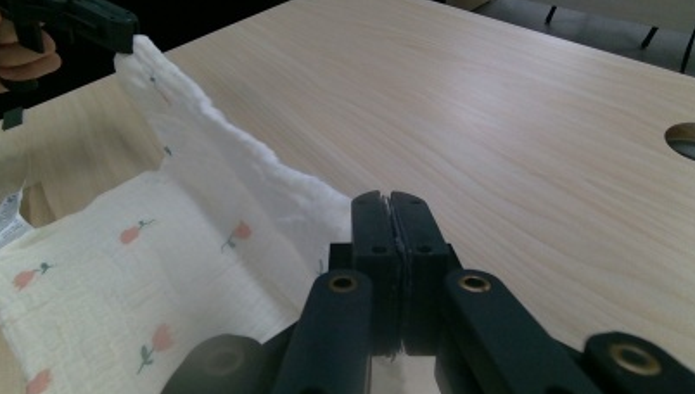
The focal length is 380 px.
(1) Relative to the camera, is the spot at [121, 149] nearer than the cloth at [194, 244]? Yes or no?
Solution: no
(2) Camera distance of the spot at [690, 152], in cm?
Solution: 28.2
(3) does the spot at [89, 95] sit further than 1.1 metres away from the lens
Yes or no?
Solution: no
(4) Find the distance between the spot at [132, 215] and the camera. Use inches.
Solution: 12.2
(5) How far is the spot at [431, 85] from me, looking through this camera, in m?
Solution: 0.378
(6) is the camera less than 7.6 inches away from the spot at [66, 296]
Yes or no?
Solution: no
